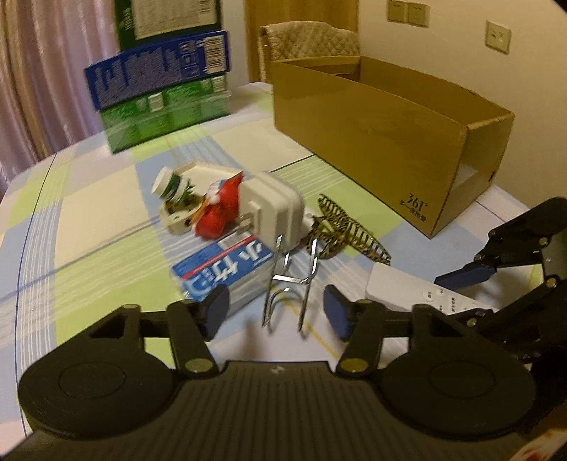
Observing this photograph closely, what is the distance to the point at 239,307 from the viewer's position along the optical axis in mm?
210

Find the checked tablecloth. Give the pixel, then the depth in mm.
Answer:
(88, 219), 296 mm

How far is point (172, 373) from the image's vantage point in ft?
0.180

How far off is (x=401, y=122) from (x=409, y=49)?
0.794m

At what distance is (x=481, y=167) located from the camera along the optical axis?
240 millimetres

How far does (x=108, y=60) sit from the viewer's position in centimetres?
31.1

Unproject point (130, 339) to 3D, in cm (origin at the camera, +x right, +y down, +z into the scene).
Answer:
(-4.7, 3.4, 6.8)

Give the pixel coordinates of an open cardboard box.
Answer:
(390, 141)

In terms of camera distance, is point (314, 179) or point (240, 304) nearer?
point (240, 304)

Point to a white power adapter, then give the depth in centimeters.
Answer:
[271, 209], 21.4 centimeters

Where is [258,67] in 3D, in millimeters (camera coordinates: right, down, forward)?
(-74, -492, 694)

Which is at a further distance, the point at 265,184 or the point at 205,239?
the point at 205,239

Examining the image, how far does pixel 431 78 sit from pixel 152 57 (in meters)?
0.487

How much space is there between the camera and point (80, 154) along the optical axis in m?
0.453

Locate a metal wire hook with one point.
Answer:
[289,283]

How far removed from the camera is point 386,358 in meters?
0.171

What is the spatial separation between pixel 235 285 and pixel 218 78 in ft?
1.452

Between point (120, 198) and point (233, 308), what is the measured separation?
253mm

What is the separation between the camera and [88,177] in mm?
375

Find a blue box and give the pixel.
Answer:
(227, 273)

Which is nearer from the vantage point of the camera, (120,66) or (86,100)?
(120,66)

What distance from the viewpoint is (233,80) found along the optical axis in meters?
0.794
